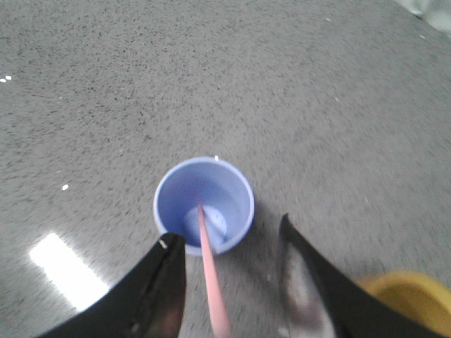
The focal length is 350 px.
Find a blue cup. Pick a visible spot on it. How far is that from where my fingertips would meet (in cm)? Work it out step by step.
Where the fingertips would meet: at (232, 256), depth ~ 11.7 cm
Blue cup: at (208, 182), depth ~ 31.4 cm
Ahead = object depth - fingertip depth = 31.4 - 11.7 = 19.7 cm
Right of the fingertips ~ -1.6 cm
Down from the fingertips ~ -1.2 cm
Total distance = sqrt(ahead**2 + right**2 + down**2) = sqrt(19.7**2 + (-1.6)**2 + (-1.2)**2) = 19.8 cm
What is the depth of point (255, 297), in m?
0.346
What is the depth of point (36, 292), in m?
0.333
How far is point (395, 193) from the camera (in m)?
0.400
